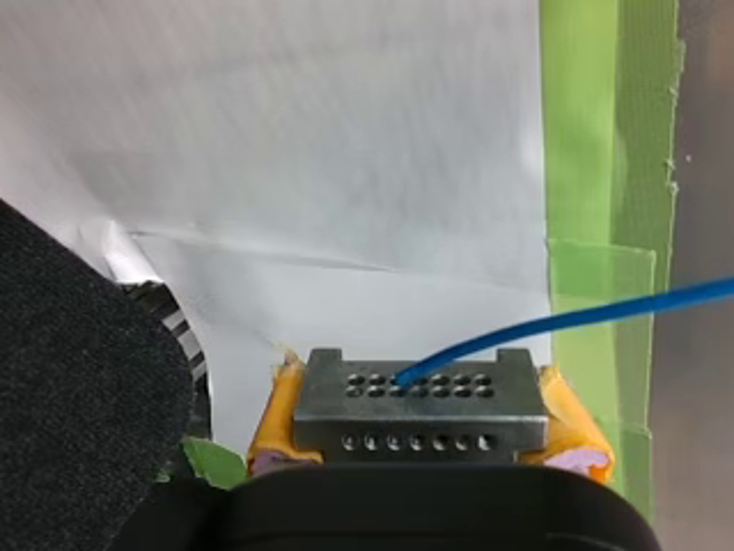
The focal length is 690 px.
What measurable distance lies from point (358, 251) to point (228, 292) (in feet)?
0.394

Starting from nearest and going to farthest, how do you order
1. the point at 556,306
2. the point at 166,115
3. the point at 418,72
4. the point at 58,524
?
1. the point at 418,72
2. the point at 556,306
3. the point at 166,115
4. the point at 58,524

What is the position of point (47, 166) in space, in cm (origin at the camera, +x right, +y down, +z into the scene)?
(-18.9, -6.4, 42.6)

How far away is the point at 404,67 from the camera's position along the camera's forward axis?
0.255 m

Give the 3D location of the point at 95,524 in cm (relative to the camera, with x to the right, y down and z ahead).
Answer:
(-16.0, 14.7, 41.5)

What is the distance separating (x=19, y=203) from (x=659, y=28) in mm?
398

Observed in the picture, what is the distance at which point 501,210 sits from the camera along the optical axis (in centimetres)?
26.4

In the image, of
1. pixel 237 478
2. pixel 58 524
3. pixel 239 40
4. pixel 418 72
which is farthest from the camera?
pixel 237 478

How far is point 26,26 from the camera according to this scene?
1.161ft

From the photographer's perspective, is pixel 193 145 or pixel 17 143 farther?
pixel 17 143

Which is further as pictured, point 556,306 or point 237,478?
point 237,478

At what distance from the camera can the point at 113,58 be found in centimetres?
34.4

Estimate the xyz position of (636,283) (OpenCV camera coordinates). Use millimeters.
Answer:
(99, 3, 249)

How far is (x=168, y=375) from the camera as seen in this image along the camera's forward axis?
1.534ft

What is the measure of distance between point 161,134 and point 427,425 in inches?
11.69

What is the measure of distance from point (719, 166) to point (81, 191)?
359 millimetres

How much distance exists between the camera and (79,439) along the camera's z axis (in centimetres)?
42.4

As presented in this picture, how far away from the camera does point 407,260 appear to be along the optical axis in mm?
311

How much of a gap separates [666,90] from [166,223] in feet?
0.960

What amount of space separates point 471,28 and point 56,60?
9.20 inches

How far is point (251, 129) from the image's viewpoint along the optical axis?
32.5cm

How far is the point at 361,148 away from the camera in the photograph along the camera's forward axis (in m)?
0.291

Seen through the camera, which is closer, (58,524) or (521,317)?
(521,317)
